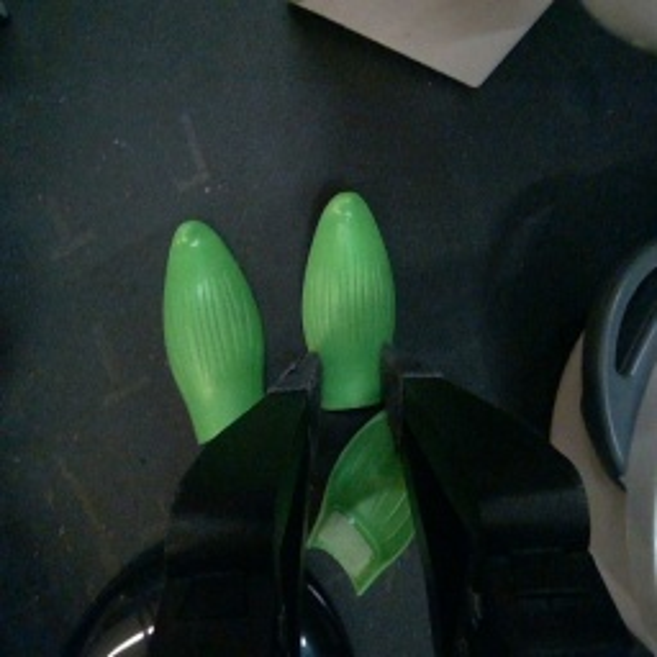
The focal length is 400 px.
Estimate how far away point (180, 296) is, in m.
0.13
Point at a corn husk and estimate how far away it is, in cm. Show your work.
Position in the image: (352, 288)
Edge pixels: (304, 301), (393, 301)
Size in the image = 393 − 304 = 89 px
Actual size ≈ 3.0 cm
Distance = focal length × actual size / size in the image = 400 × 3.0 / 89 = 13.5 cm
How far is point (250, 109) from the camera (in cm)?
14.2
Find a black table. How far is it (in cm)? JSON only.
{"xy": [106, 129], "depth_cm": 13.8}
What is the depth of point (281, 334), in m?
0.14
